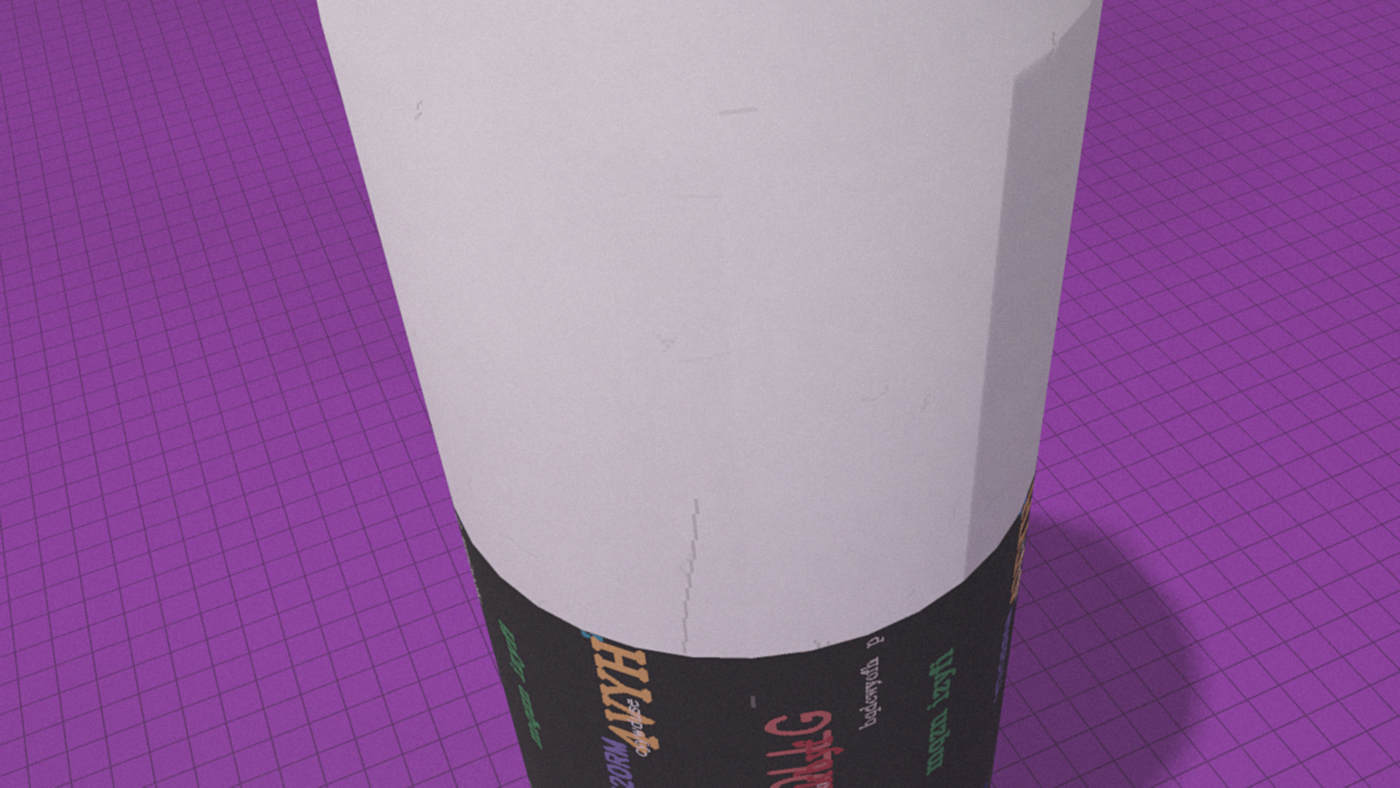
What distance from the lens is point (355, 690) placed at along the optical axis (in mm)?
373

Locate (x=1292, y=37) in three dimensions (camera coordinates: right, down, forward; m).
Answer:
(0.232, -0.140, 0.566)

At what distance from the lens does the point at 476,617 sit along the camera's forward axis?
38.7 cm

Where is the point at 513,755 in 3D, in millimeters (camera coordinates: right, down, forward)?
(-46, 89, 356)

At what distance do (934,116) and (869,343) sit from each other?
0.087ft

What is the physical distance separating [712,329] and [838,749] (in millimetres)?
82

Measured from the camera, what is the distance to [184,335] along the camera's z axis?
0.48 meters

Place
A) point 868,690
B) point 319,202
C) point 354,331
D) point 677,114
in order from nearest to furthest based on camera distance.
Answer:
point 677,114, point 868,690, point 354,331, point 319,202

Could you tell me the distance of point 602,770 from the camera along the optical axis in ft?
0.71

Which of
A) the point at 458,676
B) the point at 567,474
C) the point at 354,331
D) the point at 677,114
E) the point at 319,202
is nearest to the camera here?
the point at 677,114

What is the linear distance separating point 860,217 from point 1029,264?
0.03 meters

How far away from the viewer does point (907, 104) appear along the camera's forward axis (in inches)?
5.23

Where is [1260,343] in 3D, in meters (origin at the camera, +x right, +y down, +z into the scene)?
(0.172, -0.015, 0.444)

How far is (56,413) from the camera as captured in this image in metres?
0.46

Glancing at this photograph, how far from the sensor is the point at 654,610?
0.18 m

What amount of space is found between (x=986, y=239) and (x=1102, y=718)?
23.4 cm

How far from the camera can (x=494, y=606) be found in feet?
0.68

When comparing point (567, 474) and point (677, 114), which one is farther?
point (567, 474)

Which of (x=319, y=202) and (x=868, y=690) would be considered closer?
(x=868, y=690)

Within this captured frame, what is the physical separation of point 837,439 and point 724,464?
1.3cm

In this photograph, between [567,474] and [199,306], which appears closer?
[567,474]

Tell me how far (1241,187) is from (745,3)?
41.7cm

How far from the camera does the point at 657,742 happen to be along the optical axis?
0.663 feet
